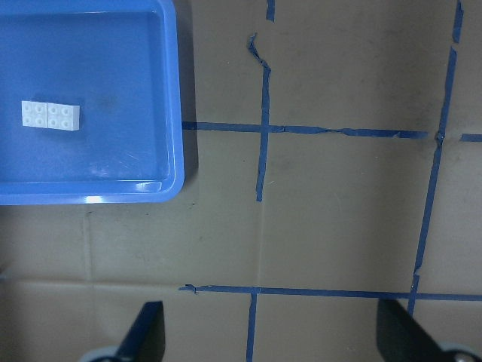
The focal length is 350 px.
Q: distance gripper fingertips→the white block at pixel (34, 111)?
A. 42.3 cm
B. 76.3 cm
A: A
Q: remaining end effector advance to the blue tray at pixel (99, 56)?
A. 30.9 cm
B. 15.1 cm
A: A
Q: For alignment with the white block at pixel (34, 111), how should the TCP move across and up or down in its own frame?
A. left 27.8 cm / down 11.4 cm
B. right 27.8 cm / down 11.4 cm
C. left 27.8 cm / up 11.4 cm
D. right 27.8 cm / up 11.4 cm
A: C
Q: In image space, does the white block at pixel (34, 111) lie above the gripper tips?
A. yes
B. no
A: A
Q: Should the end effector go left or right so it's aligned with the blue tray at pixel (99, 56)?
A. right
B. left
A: B
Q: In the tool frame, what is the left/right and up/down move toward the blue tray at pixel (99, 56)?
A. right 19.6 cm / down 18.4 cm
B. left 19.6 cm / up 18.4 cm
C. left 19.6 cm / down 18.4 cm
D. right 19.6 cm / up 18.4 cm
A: B
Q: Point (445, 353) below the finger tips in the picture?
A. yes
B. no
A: A
